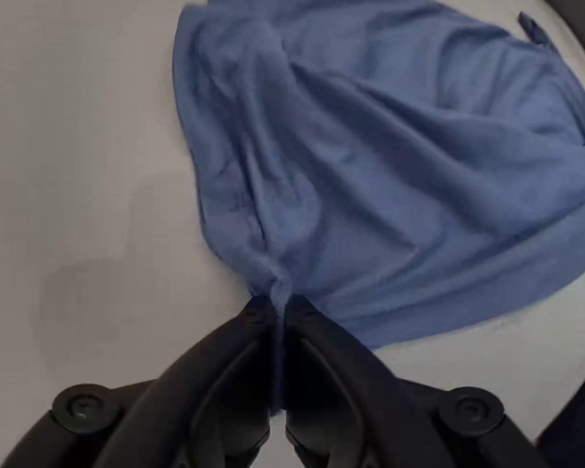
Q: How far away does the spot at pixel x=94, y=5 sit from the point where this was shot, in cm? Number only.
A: 12.6
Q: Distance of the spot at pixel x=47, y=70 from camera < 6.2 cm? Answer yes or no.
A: No
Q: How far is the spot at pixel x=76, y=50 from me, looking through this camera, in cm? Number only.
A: 12.3
